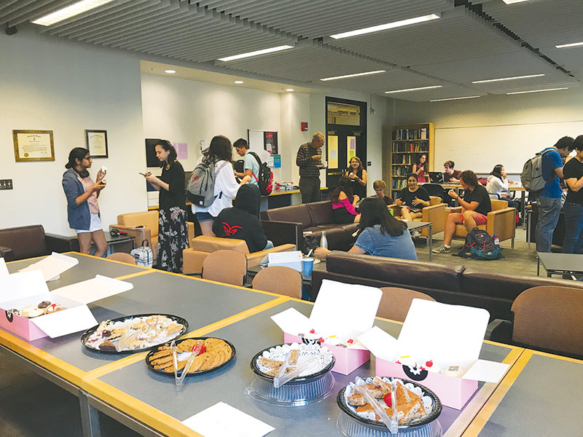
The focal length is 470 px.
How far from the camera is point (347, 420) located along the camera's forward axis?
1229mm

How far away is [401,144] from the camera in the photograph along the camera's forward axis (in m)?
13.2

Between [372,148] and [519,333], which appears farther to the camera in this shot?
[372,148]

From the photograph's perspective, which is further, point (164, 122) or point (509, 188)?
point (509, 188)

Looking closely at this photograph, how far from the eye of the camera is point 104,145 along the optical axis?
6.23 m

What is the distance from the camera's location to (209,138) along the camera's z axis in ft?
28.4

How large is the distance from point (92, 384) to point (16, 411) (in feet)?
4.60

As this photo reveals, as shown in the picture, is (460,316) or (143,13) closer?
(460,316)

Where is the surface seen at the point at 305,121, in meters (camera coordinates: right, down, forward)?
(0.32, -2.14, 10.42)

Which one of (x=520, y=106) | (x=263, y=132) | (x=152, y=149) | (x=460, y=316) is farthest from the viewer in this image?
(x=520, y=106)

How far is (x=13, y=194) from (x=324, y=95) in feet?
23.4

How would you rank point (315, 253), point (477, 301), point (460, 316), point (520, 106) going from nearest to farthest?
point (460, 316)
point (477, 301)
point (315, 253)
point (520, 106)

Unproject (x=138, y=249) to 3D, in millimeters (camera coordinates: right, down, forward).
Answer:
(-1824, 368, 5590)

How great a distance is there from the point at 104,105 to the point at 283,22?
2.75 m

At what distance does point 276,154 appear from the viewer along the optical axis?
1011 cm

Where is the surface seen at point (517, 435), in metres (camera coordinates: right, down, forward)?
(0.57, 0.55, 1.18)

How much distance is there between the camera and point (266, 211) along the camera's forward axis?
6688mm

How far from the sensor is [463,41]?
5.99 metres

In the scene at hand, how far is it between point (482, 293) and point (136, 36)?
15.6 feet

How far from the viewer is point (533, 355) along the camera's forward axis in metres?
1.69

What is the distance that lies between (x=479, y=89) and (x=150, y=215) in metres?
7.80

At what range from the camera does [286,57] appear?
6.75m

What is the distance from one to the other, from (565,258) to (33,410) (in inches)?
154
